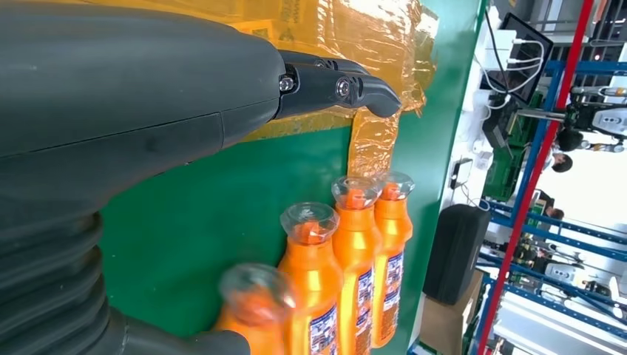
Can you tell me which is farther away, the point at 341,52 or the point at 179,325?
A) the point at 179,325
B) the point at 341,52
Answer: B
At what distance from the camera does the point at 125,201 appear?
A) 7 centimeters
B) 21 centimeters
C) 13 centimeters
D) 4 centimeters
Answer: B
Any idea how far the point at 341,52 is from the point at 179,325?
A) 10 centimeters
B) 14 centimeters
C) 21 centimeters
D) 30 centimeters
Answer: D
